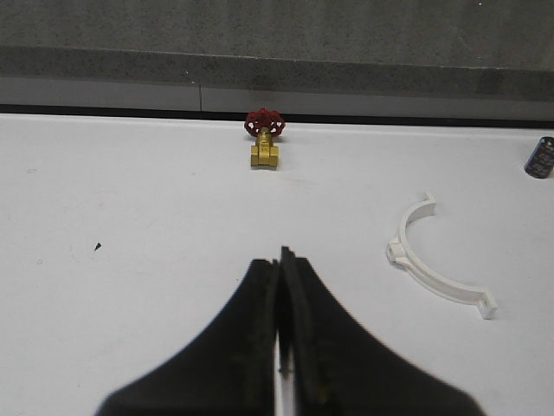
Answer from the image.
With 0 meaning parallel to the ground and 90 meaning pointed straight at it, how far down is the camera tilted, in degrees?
45

